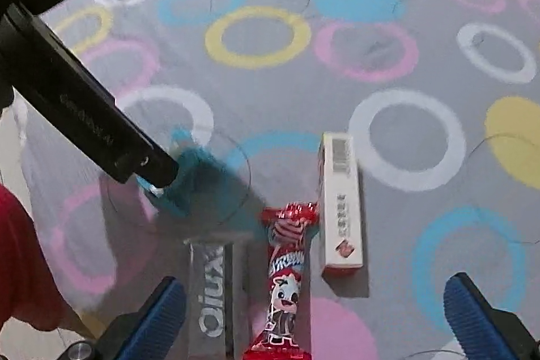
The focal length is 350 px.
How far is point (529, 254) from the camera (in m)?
0.255
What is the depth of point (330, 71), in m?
0.323
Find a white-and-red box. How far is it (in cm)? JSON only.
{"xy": [341, 207], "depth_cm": 23.0}
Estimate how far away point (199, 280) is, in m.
0.217
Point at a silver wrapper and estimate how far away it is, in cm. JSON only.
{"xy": [212, 309], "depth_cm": 20.9}
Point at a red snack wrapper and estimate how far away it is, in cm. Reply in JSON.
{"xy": [282, 287], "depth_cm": 20.2}
